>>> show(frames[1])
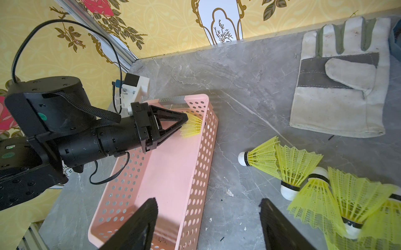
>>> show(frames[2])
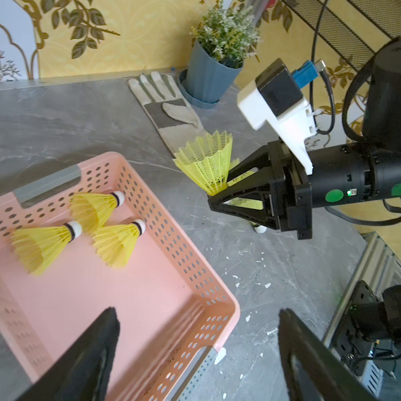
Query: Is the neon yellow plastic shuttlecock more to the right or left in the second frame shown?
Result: left
